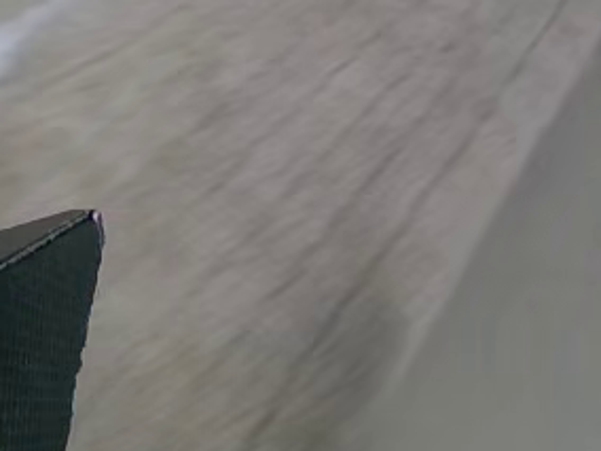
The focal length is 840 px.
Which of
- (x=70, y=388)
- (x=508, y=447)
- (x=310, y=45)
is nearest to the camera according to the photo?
(x=70, y=388)

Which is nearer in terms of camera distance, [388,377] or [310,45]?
[388,377]

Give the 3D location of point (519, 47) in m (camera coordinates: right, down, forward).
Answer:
(0.059, -0.048, 0.221)

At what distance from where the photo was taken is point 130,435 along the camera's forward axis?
12.3 cm

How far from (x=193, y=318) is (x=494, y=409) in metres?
0.056

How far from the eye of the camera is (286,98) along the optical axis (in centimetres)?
18.2

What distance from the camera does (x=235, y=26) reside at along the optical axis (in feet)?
0.635

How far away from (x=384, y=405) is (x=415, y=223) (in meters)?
0.042

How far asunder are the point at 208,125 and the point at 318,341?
5.2cm

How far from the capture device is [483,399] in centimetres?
15.2

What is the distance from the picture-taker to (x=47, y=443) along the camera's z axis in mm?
85

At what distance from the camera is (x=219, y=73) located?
18.1 centimetres

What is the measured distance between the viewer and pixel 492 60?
0.214 meters

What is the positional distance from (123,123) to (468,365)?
0.263ft

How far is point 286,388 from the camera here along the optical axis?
13.7cm

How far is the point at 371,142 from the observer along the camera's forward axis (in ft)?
0.597

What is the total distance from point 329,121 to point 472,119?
1.50 inches

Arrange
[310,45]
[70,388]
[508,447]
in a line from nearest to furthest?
[70,388]
[508,447]
[310,45]

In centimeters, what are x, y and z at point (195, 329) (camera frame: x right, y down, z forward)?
(-1.7, 1.7, 13.7)

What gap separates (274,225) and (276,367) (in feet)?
0.098

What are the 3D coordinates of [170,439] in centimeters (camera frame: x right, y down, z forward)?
(-1.9, 3.1, 12.4)

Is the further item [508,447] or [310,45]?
[310,45]
